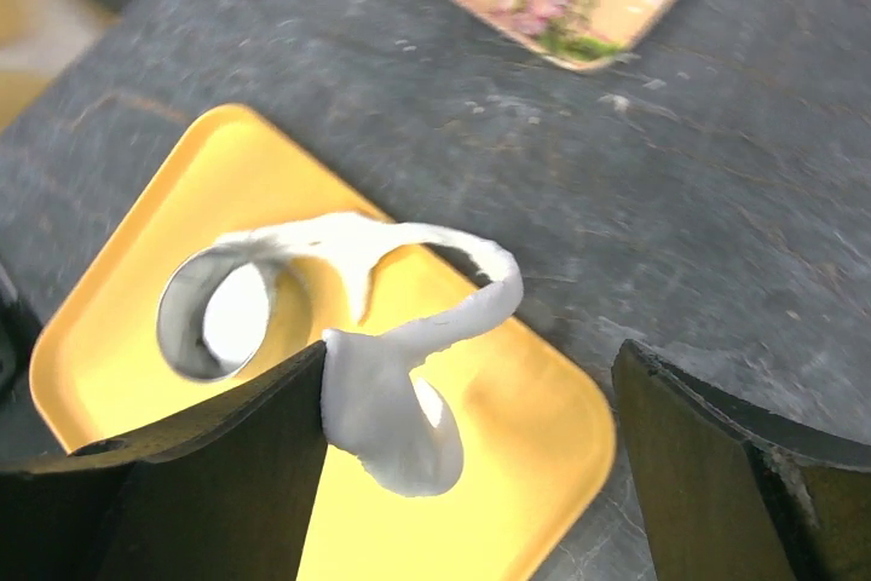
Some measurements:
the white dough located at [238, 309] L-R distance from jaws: 126 mm left
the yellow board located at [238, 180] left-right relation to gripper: left
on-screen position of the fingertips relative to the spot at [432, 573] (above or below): above
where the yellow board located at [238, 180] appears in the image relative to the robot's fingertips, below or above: above
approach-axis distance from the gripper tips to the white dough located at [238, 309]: 85 mm
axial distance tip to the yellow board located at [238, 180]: 165 mm
